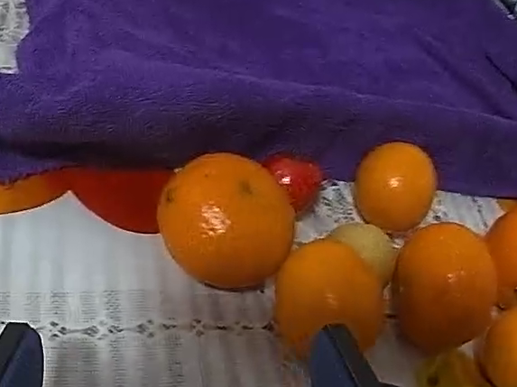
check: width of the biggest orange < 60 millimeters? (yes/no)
Yes
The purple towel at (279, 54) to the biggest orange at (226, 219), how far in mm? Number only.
150
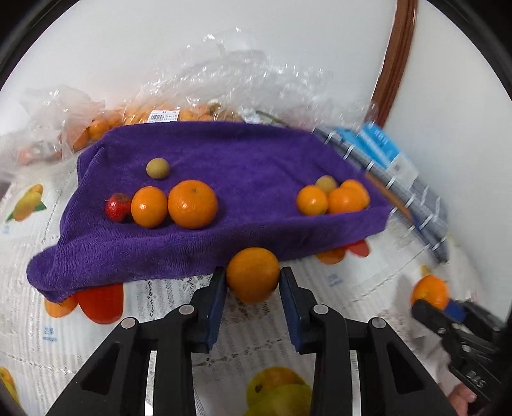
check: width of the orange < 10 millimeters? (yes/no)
No
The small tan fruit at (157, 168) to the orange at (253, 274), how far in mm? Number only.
151
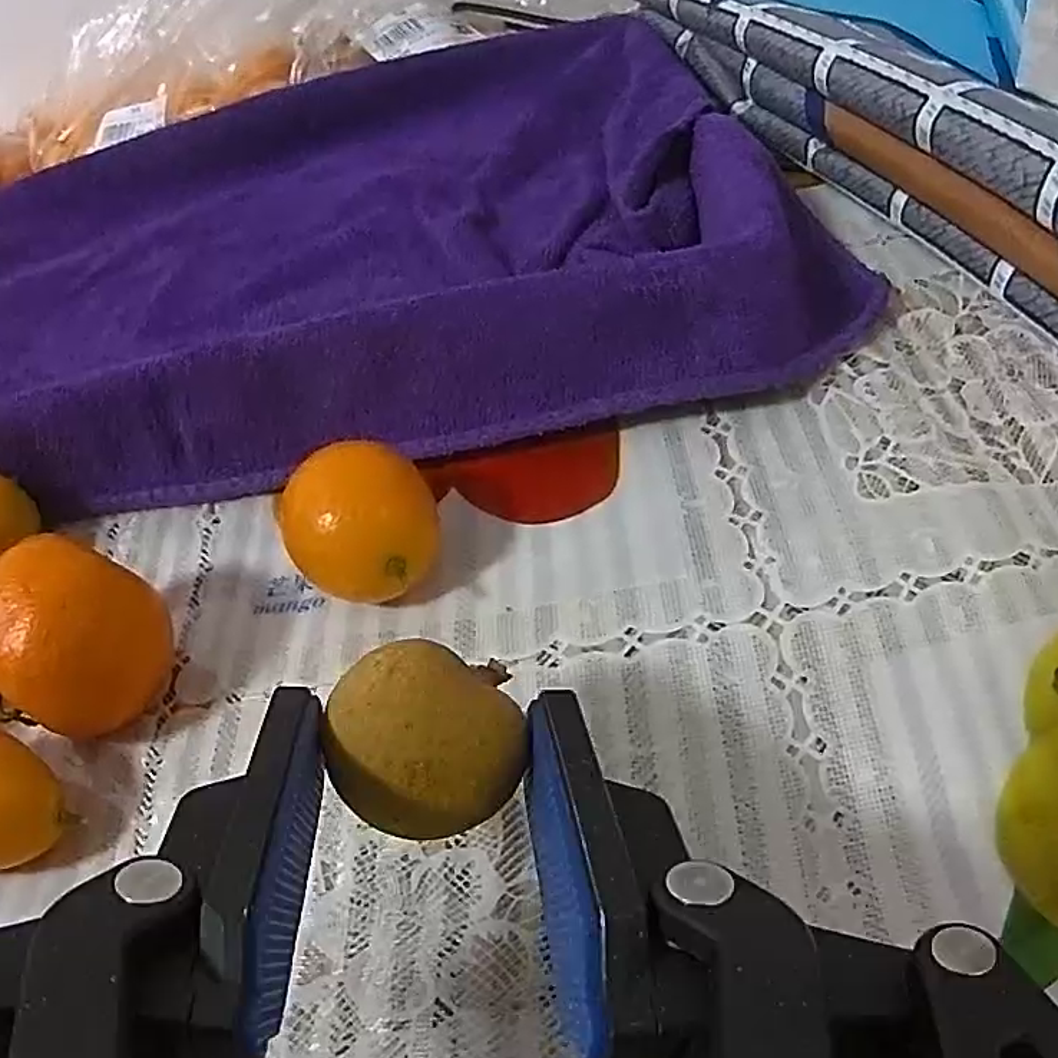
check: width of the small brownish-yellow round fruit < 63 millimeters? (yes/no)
Yes
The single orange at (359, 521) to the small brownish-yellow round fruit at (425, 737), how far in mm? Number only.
69
